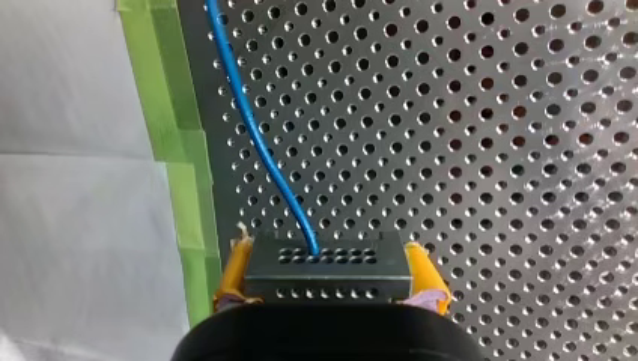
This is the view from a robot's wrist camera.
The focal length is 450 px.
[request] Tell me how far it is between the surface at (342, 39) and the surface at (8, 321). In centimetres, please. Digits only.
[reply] 52.4
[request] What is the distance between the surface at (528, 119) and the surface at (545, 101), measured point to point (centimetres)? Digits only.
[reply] 1.4
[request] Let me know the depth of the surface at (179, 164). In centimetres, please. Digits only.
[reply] 38.0
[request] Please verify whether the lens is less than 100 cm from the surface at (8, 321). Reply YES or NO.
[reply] YES
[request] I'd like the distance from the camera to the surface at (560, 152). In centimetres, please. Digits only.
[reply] 30.0
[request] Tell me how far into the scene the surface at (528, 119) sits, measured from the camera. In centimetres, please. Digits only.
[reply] 29.8
